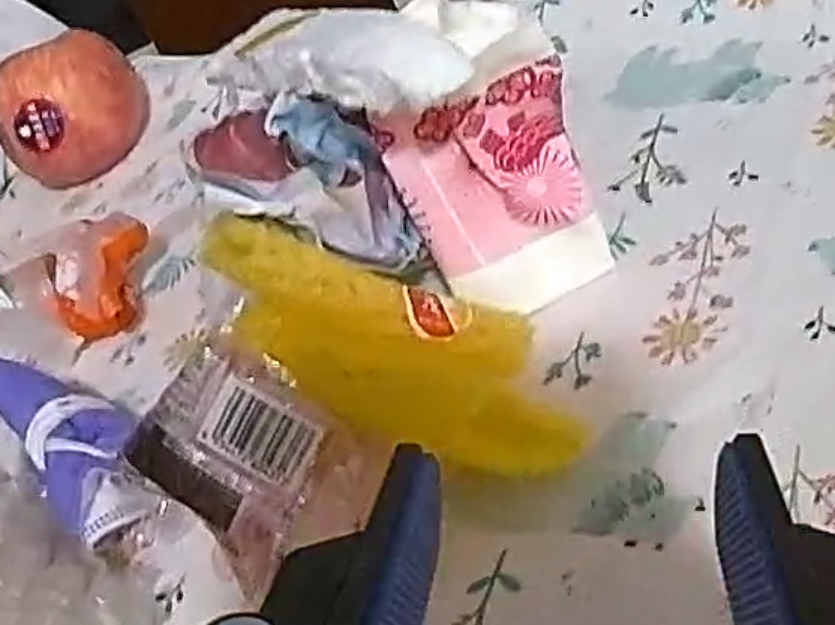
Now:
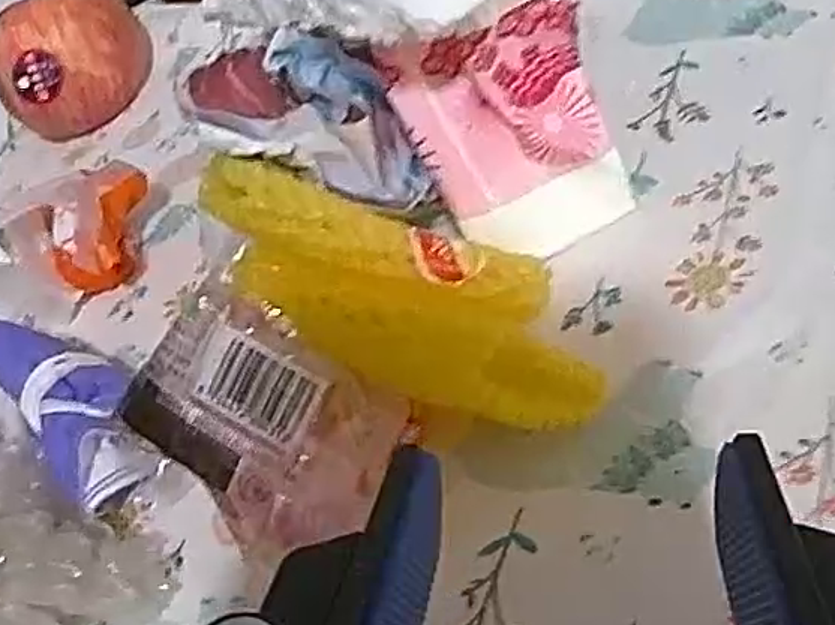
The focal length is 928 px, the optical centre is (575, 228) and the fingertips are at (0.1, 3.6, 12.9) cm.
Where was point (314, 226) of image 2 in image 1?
[312, 283]
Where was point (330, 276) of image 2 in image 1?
[327, 330]
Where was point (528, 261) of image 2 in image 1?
[513, 317]
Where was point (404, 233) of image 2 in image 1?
[396, 290]
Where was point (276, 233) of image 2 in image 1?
[276, 288]
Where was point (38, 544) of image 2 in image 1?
[32, 575]
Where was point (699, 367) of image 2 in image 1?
[672, 419]
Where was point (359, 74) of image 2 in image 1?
[353, 138]
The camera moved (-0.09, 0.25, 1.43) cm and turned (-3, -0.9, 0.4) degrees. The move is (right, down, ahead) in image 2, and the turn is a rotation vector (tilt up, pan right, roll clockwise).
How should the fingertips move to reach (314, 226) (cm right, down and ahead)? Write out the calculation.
Match in image 1: (312, 283)
Lens distortion: small
Without the rotation = (312, 283) rotated by (3, 0.9, -0.4) degrees = (328, 236)
Parallax in x = 328 - 314 = 14 px
Pixels from centre = 328 - 575 = -247 px
Depth = (focal length * move right - pixels from centre * move ahead) / parallax = (928 * (-0.09) - (-247) * 1.43) / 14 = (-83.52 - (-353.21)) / 14 = 269.69 / 14 = 19.3 cm
Right of the camera ~ -5.6 cm
Down from the camera ~ -0.1 cm
Offset = (right, down, depth) - fingertips = (-5.6, -0.1, 19.3) - (0.1, 3.6, 12.9) = (-5.7, -3.7, 6.4) cm
Would the fingertips close on that exact spot? no
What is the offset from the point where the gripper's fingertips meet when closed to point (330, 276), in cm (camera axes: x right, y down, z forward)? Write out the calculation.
Match in image 1: (327, 330)
Lens distortion: too large to triangulate
Depth by eye ~ 19.4 cm
Right of the camera ~ -5.3 cm
Down from the camera ~ 1.0 cm
Offset = (right, down, depth) - fingertips = (-5.3, 1.0, 19.4) - (0.1, 3.6, 12.9) = (-5.4, -2.6, 6.5) cm
Would the fingertips close on that exact spot? no
